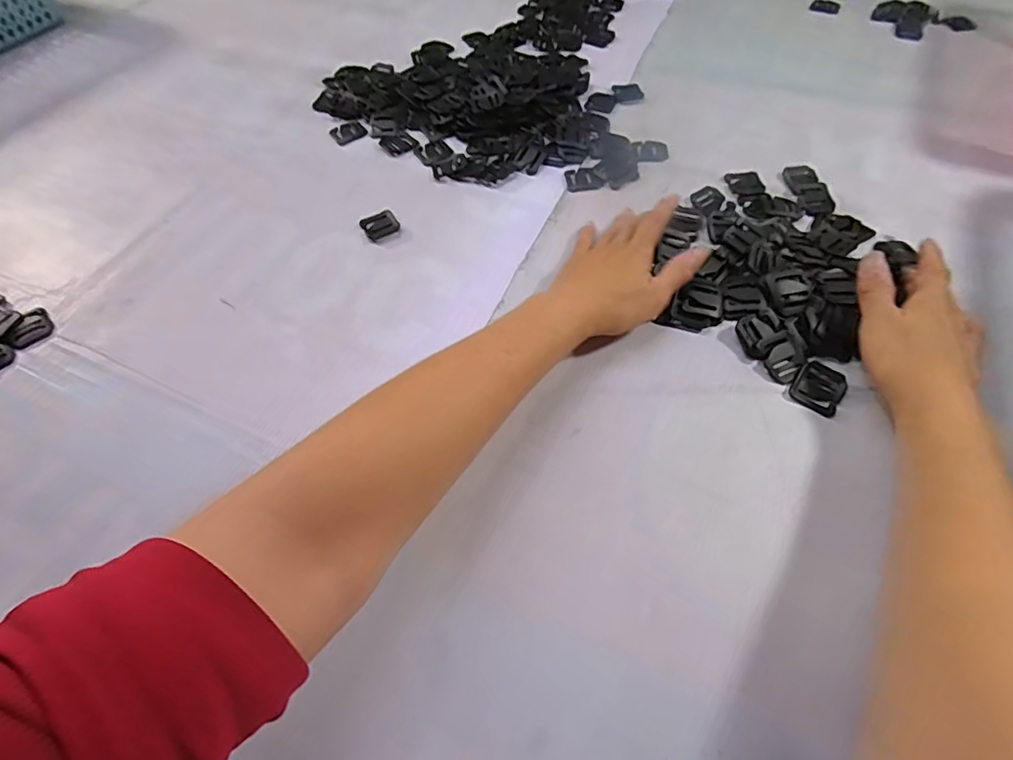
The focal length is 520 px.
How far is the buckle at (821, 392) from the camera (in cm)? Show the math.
Opposite edges: (795, 376), (842, 400)
True size ~ 3.6 cm
Apparent size = sqrt((842 - 795)**2 + (400 - 376)**2) = 53 px
Depth = focal length * true size / apparent size = 520 * 3.6 / 53 = 35.3 cm
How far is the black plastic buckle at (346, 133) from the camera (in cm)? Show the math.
Opposite edges: (333, 139), (363, 125)
True size ~ 3.5 cm
Apparent size = sqrt((363 - 333)**2 + (139 - 125)**2) = 33 px
Depth = focal length * true size / apparent size = 520 * 3.5 / 33 = 55.2 cm
